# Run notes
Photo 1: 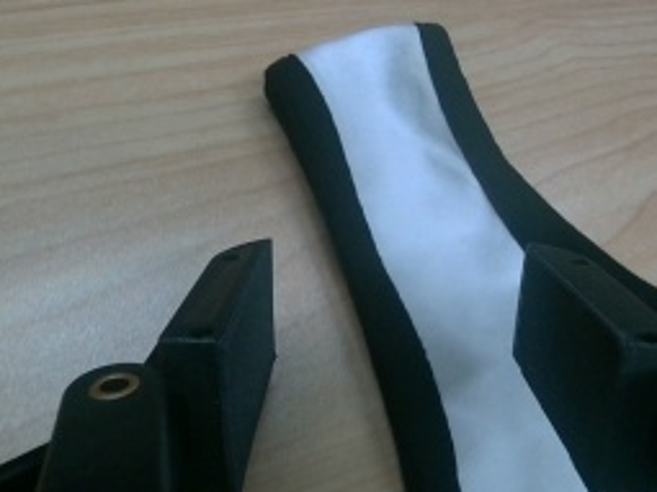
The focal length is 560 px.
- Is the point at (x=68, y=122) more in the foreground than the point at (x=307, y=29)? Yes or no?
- Yes.
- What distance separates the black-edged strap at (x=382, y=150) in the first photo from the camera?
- About 13.0 cm.
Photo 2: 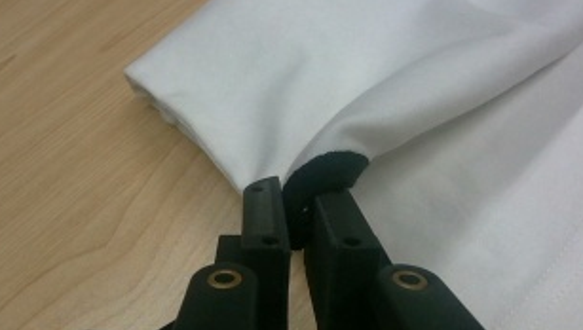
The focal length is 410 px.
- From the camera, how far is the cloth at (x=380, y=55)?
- About 16.9 cm.
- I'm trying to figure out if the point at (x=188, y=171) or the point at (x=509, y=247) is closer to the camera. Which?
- The point at (x=509, y=247).
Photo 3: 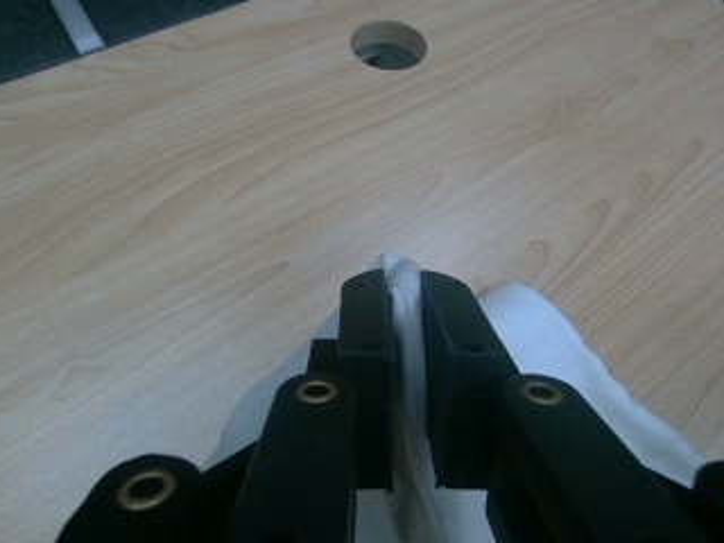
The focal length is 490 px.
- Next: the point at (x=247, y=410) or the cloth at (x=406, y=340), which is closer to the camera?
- The cloth at (x=406, y=340).
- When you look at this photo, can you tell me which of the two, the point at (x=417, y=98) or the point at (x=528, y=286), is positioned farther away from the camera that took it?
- The point at (x=417, y=98).
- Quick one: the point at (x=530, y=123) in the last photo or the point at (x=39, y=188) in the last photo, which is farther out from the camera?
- The point at (x=530, y=123) in the last photo.
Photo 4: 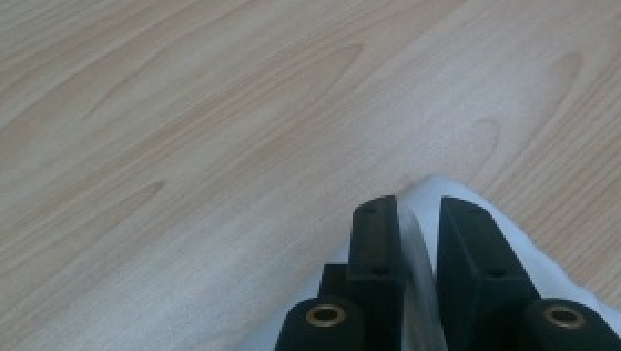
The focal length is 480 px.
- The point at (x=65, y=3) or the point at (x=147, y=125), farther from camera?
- The point at (x=65, y=3).
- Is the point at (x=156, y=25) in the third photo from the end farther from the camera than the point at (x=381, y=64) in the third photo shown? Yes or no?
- No.
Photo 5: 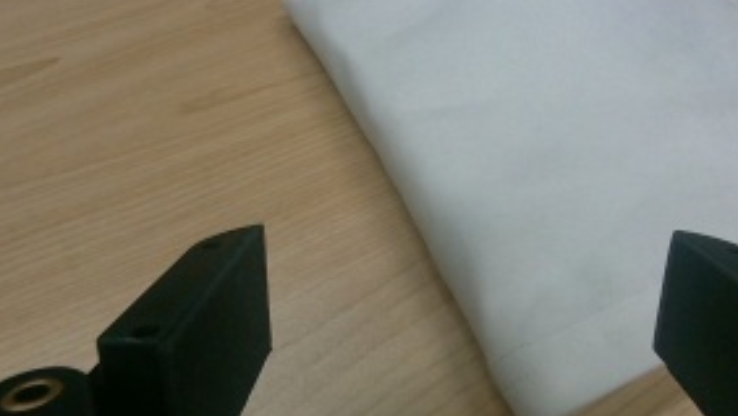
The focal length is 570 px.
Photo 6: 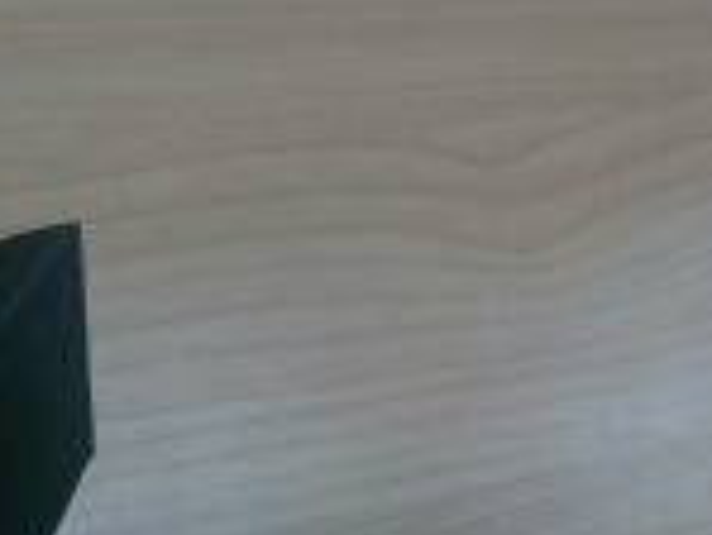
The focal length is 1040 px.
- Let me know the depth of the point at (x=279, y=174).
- About 21.9 cm.
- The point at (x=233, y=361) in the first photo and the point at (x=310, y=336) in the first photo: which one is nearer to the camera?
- The point at (x=233, y=361) in the first photo.
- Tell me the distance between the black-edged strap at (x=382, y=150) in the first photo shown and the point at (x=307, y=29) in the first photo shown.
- About 5.1 cm.
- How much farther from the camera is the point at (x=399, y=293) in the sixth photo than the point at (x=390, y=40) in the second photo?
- 2.9 cm.
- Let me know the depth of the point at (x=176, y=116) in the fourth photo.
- About 20.4 cm.
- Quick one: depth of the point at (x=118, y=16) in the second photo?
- About 25.1 cm.
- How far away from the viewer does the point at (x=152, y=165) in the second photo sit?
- About 18.1 cm.
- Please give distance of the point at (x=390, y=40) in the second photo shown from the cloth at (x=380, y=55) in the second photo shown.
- About 0.9 cm.
